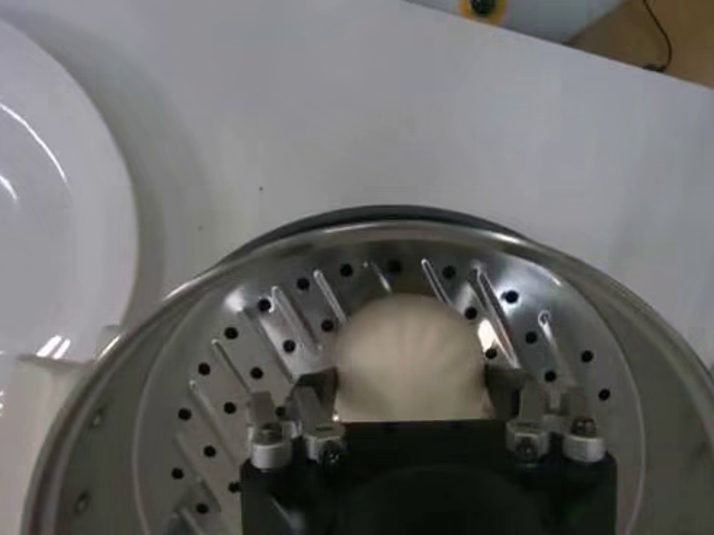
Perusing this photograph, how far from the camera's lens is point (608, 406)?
0.805 ft

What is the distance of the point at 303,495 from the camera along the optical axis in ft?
0.449

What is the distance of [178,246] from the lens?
39.5 cm

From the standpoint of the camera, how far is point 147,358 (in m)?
0.233

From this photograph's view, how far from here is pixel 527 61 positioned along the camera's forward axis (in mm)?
355

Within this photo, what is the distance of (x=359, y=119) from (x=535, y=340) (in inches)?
8.54

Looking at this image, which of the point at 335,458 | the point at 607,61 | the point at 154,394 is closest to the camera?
the point at 335,458

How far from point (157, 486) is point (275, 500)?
0.160 meters

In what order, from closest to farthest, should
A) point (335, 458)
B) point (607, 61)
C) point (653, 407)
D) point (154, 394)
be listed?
point (335, 458) → point (653, 407) → point (154, 394) → point (607, 61)

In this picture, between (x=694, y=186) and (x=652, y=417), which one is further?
(x=694, y=186)

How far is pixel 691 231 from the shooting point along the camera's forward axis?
0.373m

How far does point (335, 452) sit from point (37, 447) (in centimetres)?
14.2

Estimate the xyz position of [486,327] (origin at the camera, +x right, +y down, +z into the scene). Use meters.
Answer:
(0.069, 0.032, 0.249)

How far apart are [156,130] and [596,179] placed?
1.134 ft

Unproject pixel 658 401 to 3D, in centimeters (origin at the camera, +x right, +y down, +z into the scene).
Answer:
(14.6, 6.5, 21.7)

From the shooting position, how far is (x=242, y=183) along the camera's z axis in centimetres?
38.4

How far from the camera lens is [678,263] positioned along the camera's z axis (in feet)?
1.241

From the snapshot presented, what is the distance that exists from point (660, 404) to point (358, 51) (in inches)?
12.04

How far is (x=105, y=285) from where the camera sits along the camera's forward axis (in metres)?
0.389

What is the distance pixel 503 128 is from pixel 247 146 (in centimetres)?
19.8

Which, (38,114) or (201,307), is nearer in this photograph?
(201,307)

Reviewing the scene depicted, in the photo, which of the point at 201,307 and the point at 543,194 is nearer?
the point at 201,307

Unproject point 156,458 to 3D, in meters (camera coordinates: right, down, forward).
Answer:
(-0.105, 0.101, 0.260)
